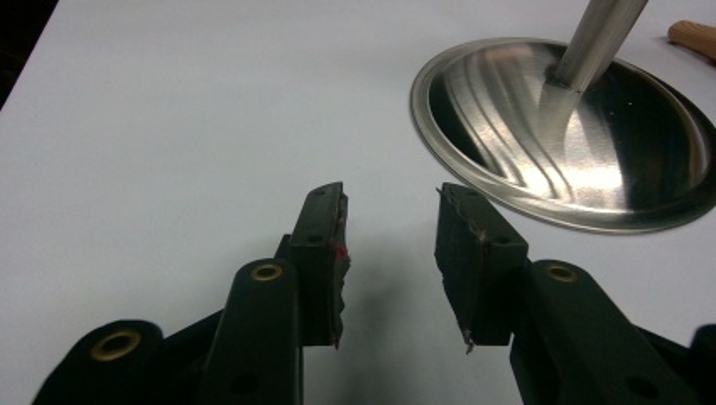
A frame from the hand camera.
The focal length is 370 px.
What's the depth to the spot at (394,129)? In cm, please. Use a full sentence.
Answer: The spot at (394,129) is at a depth of 17.2 cm.
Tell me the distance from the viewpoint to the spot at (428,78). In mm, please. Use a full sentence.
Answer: The spot at (428,78) has a depth from the camera of 194 mm.
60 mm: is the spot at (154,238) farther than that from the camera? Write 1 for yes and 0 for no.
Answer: 1
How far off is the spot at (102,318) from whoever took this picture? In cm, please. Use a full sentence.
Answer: The estimated depth of the spot at (102,318) from the camera is 11.3 cm.
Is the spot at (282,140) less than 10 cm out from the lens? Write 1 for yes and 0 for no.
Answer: 0
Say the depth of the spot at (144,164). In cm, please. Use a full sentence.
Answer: In camera coordinates, the spot at (144,164) has a depth of 15.5 cm.
